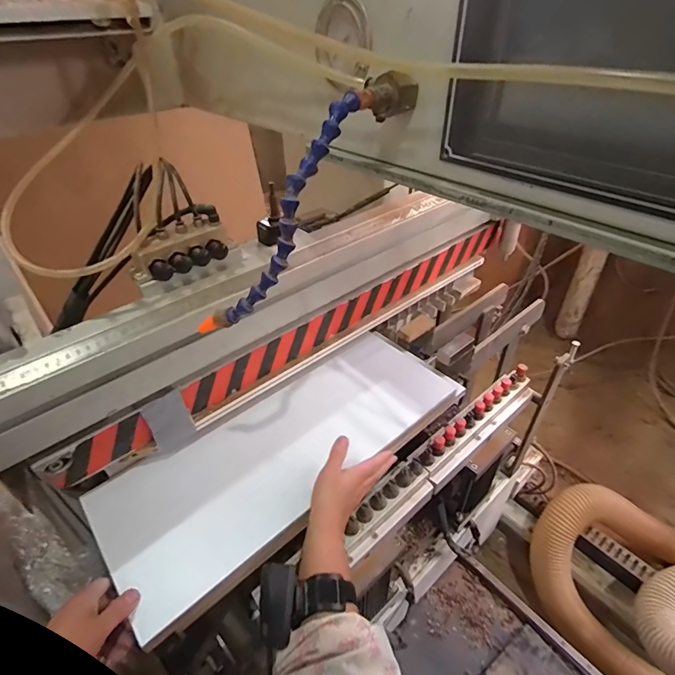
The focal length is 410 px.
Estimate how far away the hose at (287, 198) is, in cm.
34.9
